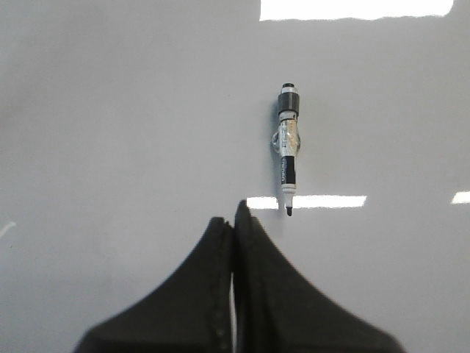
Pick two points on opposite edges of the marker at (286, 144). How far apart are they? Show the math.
True size ≈ 13.3 cm
Endpoints: (286, 83), (286, 211)
Size in the image = 211 - 83 = 128 px
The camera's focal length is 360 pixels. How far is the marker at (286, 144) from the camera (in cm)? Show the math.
Distance from the camera = focal length · true size / size in the image = 360 · 13.3 / 128 = 37.4 cm
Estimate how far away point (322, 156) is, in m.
0.387
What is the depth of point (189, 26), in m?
0.409
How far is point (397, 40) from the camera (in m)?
0.413
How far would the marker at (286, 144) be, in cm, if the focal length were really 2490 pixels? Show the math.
Distance from the camera = focal length · true size / size in the image = 2490 · 13.3 / 128 = 258.7 cm
